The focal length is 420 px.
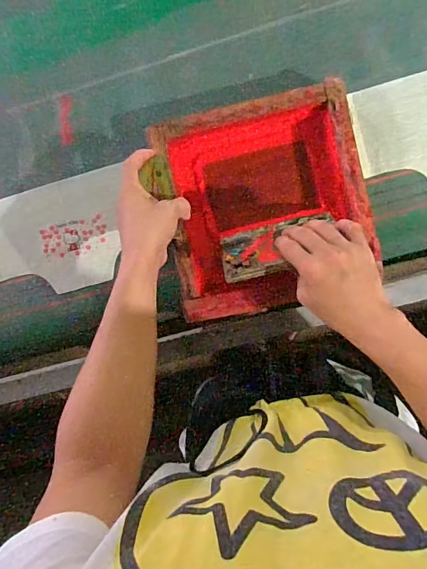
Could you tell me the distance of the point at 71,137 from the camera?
0.59 m

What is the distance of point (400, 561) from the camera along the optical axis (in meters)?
0.24

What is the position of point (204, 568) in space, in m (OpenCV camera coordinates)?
(-0.005, 0.167, 0.247)

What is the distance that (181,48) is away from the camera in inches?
22.84

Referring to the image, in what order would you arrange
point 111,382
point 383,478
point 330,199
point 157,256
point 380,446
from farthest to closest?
point 330,199
point 157,256
point 111,382
point 380,446
point 383,478

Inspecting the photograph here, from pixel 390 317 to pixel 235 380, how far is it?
22.3 centimetres

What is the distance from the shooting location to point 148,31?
1.899 ft

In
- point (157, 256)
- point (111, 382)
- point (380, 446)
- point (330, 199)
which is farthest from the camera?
point (330, 199)

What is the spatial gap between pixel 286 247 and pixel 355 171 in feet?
0.48

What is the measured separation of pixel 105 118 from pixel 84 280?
228 mm

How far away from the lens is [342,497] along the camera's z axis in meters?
0.31

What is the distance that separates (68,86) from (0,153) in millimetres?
136

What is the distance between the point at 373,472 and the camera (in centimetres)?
33.9

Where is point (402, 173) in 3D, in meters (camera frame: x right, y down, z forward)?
(0.249, -0.147, 0.552)

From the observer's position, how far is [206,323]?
0.57 meters

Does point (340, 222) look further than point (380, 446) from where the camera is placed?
Yes

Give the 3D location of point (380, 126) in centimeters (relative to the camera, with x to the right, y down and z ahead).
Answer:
(21.9, -20.8, 54.9)

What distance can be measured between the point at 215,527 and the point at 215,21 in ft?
1.98

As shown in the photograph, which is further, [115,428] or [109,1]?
[109,1]

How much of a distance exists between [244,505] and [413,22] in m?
0.64

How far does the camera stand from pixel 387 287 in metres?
0.56

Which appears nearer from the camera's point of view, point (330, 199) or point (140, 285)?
point (140, 285)

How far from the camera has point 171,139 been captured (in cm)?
53.0
